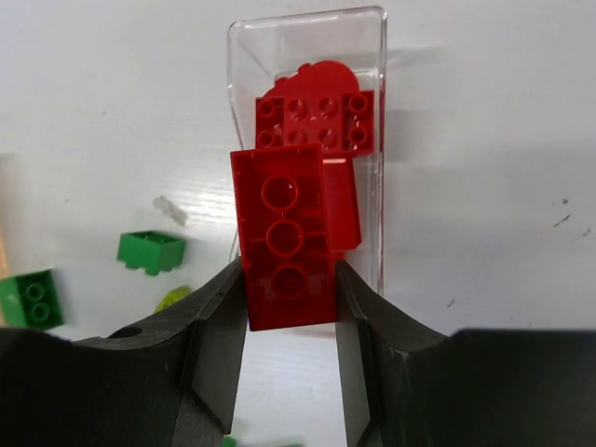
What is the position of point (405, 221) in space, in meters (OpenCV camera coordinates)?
(0.064, 0.000, 0.234)

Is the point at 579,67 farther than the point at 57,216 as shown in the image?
No

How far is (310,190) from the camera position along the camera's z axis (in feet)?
0.437

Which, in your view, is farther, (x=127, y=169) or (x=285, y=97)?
(x=127, y=169)

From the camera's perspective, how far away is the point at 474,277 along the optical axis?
22.7cm

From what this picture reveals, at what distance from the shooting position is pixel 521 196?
219mm

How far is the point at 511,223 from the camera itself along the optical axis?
0.724 ft

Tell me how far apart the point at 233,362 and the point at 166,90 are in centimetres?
22.3

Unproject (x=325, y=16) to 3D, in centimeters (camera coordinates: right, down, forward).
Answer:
(1.2, -13.2, 23.4)

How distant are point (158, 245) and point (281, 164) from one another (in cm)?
14.3

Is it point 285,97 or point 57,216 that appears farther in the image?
point 57,216

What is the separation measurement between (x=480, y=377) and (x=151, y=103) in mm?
288

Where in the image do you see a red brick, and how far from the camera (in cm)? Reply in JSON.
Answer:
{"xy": [284, 237], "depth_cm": 13.2}

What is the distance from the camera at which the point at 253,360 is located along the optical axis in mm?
261

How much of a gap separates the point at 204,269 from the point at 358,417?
0.208 meters

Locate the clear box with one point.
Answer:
(307, 22)

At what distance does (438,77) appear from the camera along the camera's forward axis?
22.6 cm

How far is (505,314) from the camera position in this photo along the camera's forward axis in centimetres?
22.4

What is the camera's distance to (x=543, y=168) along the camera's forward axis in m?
0.216
